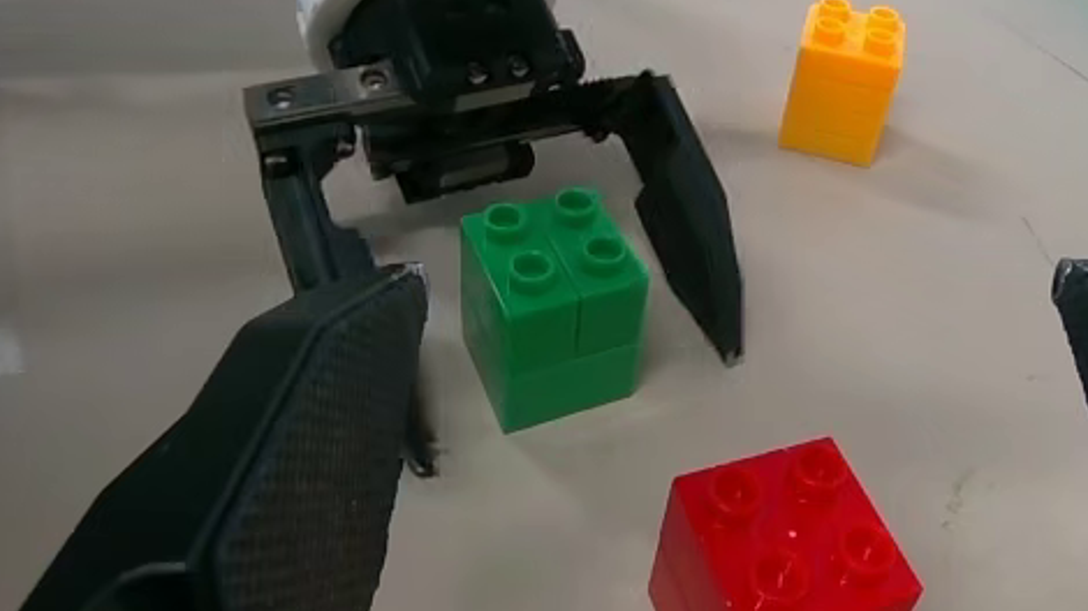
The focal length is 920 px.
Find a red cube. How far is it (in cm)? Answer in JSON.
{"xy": [788, 591], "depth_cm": 13.6}
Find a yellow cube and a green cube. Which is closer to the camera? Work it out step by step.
Yellow cube: at (848, 65), depth ≈ 26.4 cm
Green cube: at (552, 274), depth ≈ 17.6 cm
Compare the depths: 17.6 < 26.4
Closer: green cube
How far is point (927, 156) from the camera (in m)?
0.290
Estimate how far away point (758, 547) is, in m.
0.141
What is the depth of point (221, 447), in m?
0.062
